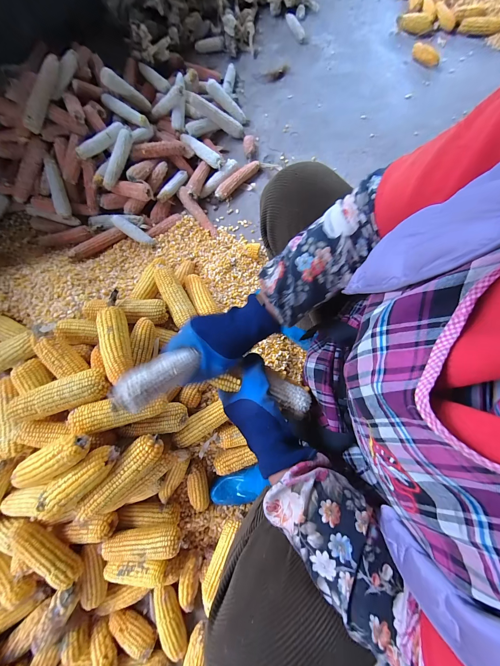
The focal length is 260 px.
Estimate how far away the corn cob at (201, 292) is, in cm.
70.3
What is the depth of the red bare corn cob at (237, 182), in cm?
89.4
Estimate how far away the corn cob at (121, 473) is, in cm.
51.6
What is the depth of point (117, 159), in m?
0.754
